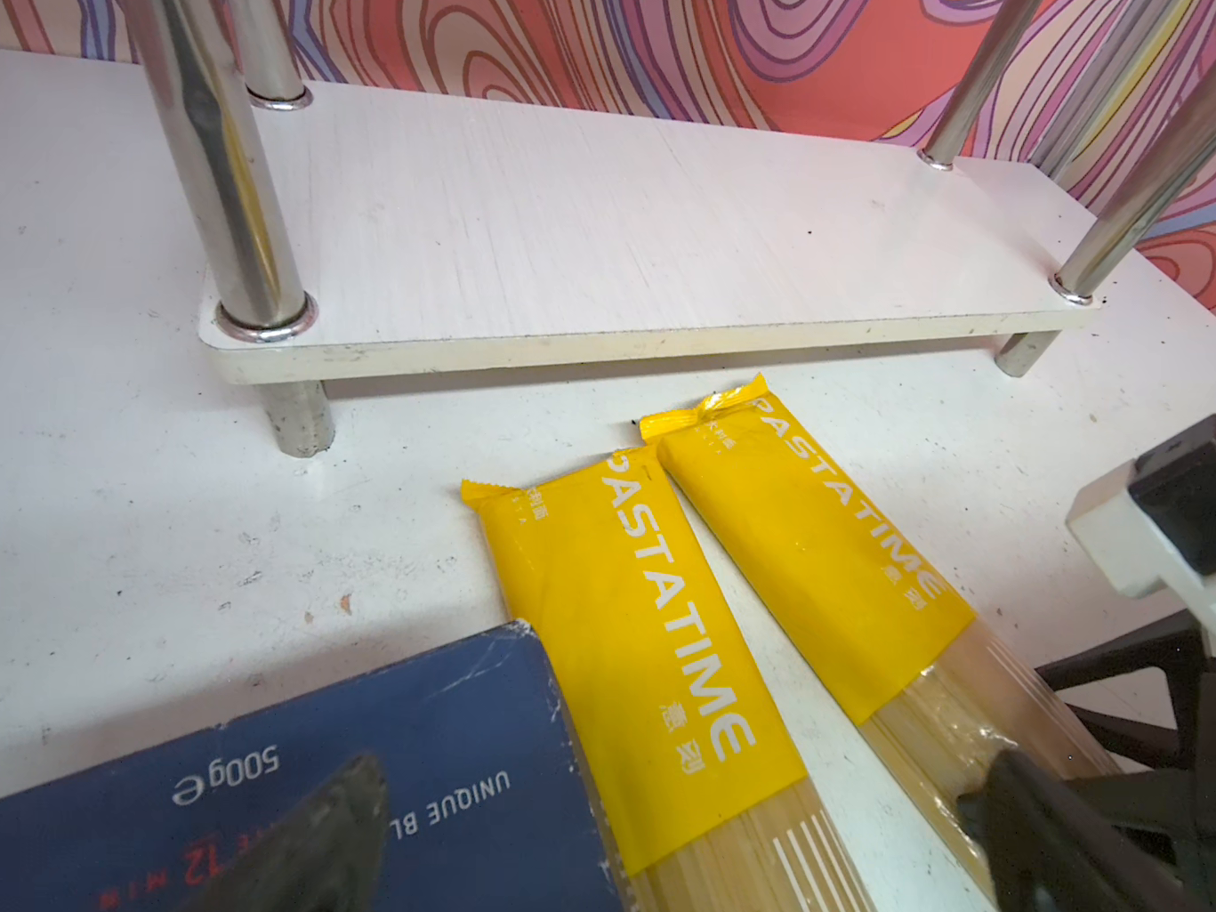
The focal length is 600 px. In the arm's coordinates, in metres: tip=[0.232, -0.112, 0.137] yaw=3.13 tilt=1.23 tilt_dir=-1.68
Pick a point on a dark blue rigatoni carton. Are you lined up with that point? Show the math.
Dark blue rigatoni carton: at (2, 900)
Going straight down, the gripper lands at: (609, 873)
Offset right in the image: about -0.112 m
Offset up in the image: about -0.007 m
Image right, in the arm's axes = (cos(yaw), sin(yaw)) = (cos(3.13), sin(3.13)) = (-1.000, 0.012)
Image up, in the arm's axes = (-sin(yaw), cos(yaw)) = (-0.012, -1.000)
Move = offset right * image right + offset up * image up = -0.112 * (-1.000, 0.012) + (-0.007) * (-0.012, -1.000) = (0.112, 0.006) m
New position = tip + move = (0.232, -0.112) + (0.112, 0.006) = (0.344, -0.106) m
Distance to move = sqrt(0.112^2 + 0.006^2) = 0.112 m
Lined up (within 0.02 m)? 0.112 >= 0.02, so no
